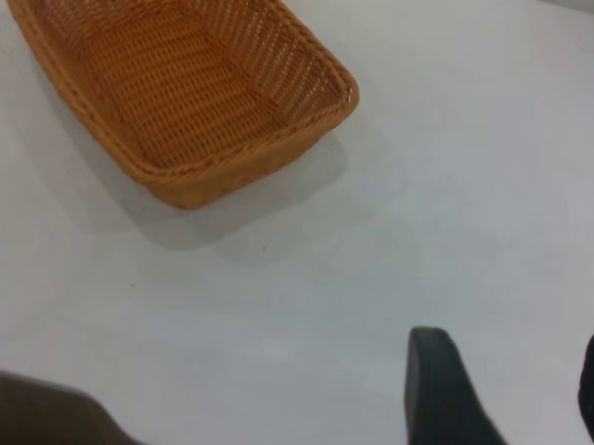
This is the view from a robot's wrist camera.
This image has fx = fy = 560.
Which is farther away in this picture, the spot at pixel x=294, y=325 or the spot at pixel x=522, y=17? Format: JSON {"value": "spot at pixel x=522, y=17"}
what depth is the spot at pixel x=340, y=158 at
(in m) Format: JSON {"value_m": 0.527}
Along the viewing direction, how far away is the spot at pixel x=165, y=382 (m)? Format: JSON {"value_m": 0.411}
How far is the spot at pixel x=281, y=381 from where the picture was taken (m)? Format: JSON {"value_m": 0.419}
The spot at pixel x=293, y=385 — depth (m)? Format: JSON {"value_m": 0.418}
